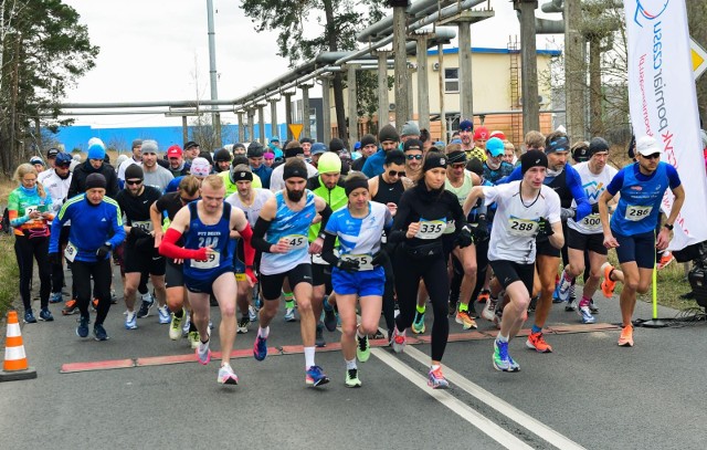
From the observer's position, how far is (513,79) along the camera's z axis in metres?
65.6

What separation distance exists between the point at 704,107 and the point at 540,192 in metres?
11.5

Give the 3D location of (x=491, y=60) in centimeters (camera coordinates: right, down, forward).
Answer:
(895, -1071, 6606)

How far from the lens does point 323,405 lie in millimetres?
7977

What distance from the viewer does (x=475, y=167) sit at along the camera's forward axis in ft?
39.1

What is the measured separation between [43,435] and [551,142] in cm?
632

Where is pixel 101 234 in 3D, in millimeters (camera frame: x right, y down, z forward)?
(-2806, 111, 11289)

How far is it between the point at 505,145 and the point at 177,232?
6.10 m

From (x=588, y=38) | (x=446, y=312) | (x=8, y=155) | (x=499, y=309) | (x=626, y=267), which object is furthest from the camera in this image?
(x=8, y=155)

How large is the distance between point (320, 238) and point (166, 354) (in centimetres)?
244

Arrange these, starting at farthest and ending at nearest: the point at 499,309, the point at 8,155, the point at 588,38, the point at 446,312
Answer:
the point at 8,155 → the point at 588,38 → the point at 499,309 → the point at 446,312

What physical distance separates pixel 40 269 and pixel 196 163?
99.2 inches

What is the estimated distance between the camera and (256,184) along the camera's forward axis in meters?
12.7

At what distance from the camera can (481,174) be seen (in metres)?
12.0

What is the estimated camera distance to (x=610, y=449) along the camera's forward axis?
21.3 ft

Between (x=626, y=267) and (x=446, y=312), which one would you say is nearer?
(x=446, y=312)

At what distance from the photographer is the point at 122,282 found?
17031 mm

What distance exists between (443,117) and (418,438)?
28.3 metres

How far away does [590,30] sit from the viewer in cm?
2228

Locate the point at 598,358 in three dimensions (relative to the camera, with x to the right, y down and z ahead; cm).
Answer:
(228, 125, 947)

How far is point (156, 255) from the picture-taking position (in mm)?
12047

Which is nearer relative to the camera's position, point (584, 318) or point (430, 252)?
point (430, 252)

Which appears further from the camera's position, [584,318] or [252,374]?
[584,318]
